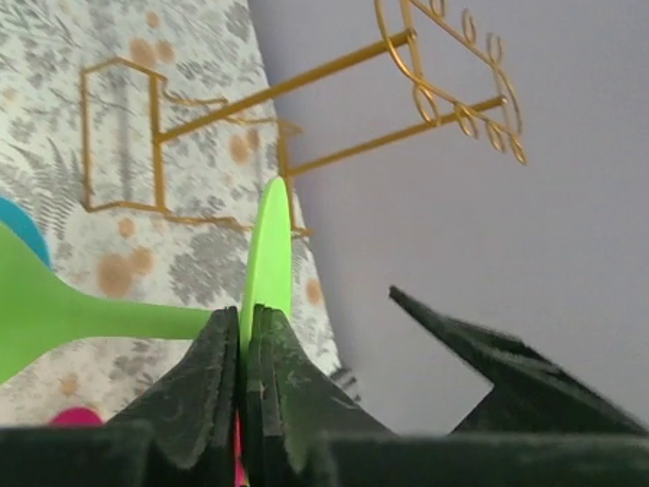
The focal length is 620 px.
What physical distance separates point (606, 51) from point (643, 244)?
0.739 ft

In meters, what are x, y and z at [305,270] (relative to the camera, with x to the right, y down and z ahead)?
(-0.030, 0.041, 0.921)

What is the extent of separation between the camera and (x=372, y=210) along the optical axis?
908 millimetres

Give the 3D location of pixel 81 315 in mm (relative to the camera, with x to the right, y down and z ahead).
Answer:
(-61, 18, 150)

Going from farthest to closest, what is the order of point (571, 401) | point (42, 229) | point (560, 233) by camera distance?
point (560, 233) > point (42, 229) > point (571, 401)

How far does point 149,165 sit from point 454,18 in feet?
1.399

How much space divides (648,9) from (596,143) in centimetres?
15.0

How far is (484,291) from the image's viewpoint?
33.70 inches

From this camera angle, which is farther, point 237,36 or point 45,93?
point 237,36

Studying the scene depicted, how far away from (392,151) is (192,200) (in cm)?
29.8

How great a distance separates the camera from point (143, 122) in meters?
0.687

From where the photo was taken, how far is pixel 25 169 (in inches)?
21.54

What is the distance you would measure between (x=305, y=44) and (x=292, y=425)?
88.5 centimetres

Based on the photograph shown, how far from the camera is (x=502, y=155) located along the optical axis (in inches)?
31.85

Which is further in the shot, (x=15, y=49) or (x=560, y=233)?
(x=560, y=233)

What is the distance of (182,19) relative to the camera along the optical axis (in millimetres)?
776

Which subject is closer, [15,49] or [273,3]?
[15,49]

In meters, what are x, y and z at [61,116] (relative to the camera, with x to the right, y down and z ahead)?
(-0.261, -0.126, 0.592)

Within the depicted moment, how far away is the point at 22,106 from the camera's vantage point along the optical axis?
1.824 ft

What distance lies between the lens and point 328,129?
0.915 metres

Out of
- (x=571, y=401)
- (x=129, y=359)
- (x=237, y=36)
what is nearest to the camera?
(x=571, y=401)

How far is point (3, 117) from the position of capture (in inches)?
21.11

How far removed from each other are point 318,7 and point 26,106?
18.48 inches
